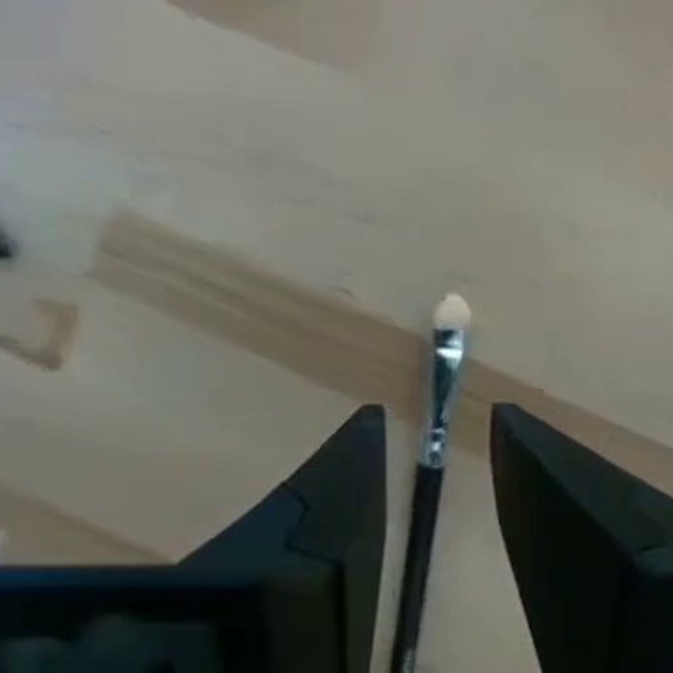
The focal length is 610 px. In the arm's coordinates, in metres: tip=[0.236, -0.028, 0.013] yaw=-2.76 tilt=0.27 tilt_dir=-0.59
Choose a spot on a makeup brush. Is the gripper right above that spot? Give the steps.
Makeup brush: pixel (451, 320)
Spot straight below the gripper: (456, 398)
Gap right in the picture ~ -0.001 m
Gap up in the picture ~ 0.018 m
Picture right, in the arm's axes = (cos(yaw), sin(yaw)) = (cos(-2.76), sin(-2.76)) = (-0.928, -0.372)
Picture up, in the arm's axes = (-sin(yaw), cos(yaw)) = (0.372, -0.928)
Move = gap right * picture right + gap up * picture up = -0.001 * (-0.928, -0.372) + 0.018 * (0.372, -0.928) = (0.008, -0.016) m
Target = tip + move = (0.236, -0.028) + (0.008, -0.016) = (0.244, -0.044) m
Length of the move = sqrt(0.008**2 + (-0.016)**2) = 0.018 m
Lined up (within 0.02 m)? 0.018 < 0.02, so yes
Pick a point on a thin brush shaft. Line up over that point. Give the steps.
Thin brush shaft: pixel (429, 475)
Spot straight below the gripper: (456, 398)
Gap right in the picture ~ -0.006 m
Gap up in the picture ~ -0.018 m
Picture right, in the arm's axes = (cos(yaw), sin(yaw)) = (cos(-2.76), sin(-2.76)) = (-0.928, -0.372)
Picture up, in the arm's axes = (-sin(yaw), cos(yaw)) = (0.372, -0.928)
Move = gap right * picture right + gap up * picture up = -0.006 * (-0.928, -0.372) + (-0.018) * (0.372, -0.928) = (-0.001, 0.019) m
Target = tip + move = (0.236, -0.028) + (-0.001, 0.019) = (0.235, -0.009) m
Length of the move = sqrt((-0.001)**2 + 0.019**2) = 0.019 m
Lined up before the move (within 0.02 m)? 0.019 < 0.02, so yes
